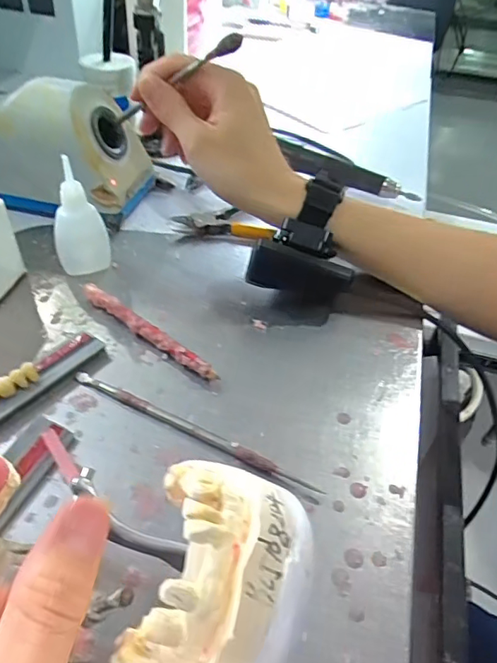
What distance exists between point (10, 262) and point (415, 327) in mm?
287

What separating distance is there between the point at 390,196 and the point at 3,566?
16.61 inches

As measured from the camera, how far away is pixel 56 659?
0.384ft

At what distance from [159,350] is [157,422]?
0.055 meters

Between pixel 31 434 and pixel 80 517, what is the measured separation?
0.140 meters

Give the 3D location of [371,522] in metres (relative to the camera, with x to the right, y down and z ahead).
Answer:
(0.060, 0.092, 0.246)

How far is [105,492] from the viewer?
248mm

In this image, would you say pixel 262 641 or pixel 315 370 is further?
pixel 315 370

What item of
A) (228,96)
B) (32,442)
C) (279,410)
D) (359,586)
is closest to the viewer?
(359,586)

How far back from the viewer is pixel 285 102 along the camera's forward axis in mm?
1314

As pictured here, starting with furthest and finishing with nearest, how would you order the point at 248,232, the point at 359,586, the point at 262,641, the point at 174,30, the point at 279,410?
the point at 174,30
the point at 248,232
the point at 279,410
the point at 359,586
the point at 262,641

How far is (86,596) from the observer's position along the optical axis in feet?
0.433

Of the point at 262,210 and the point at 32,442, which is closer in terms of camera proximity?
the point at 32,442

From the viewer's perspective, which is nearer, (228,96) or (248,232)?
(228,96)

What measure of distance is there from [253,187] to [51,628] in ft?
0.932

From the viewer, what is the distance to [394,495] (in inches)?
10.12

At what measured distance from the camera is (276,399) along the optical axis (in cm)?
29.6

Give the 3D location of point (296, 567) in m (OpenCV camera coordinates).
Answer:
(0.013, 0.062, 0.134)

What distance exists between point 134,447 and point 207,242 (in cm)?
20.3

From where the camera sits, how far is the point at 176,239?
16.49 inches

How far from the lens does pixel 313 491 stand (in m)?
0.253

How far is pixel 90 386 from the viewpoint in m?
0.294

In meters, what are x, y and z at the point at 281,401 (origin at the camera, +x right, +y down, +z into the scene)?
(0.019, 0.041, 0.295)
